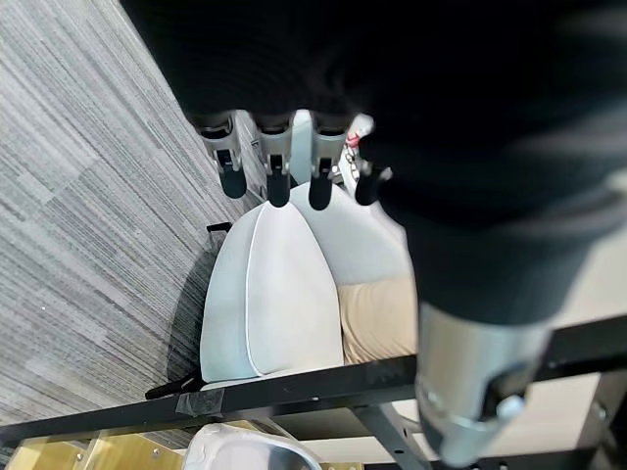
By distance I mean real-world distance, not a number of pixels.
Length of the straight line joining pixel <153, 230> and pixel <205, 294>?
I'd say 26.3 cm.
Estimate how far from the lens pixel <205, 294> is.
Around 103.1 cm.
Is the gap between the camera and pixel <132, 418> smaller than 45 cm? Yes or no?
Yes
